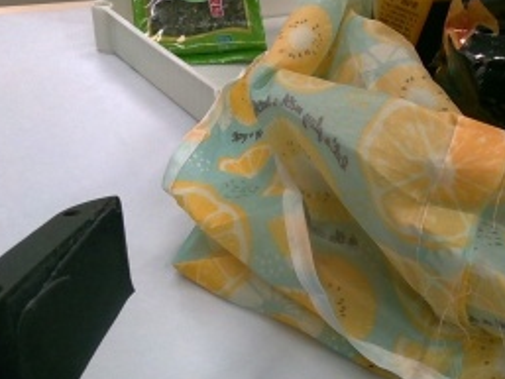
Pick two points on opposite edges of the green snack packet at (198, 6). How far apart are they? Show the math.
Physical size: about 10.7 cm
Edges: (132, 6), (260, 6)
Size in the image = 260 - 132 = 128 px
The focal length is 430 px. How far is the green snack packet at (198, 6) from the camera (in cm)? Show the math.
Distance = focal length * physical size / size in the image = 430 * 10.7 / 128 = 35.9 cm
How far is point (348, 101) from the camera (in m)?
0.148
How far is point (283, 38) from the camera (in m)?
0.193
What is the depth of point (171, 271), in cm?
19.4
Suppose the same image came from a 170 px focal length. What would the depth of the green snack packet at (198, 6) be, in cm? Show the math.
Distance = focal length * physical size / size in the image = 170 * 10.7 / 128 = 14.2 cm
